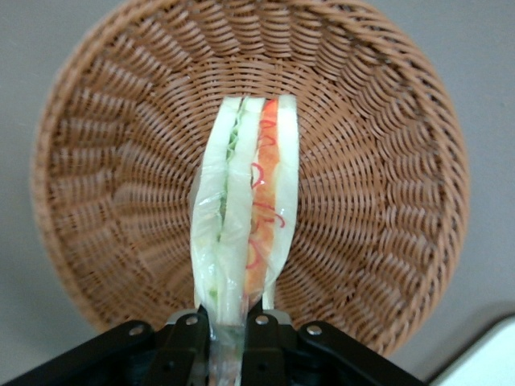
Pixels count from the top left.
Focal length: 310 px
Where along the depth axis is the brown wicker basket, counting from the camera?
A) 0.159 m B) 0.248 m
B) 0.248 m
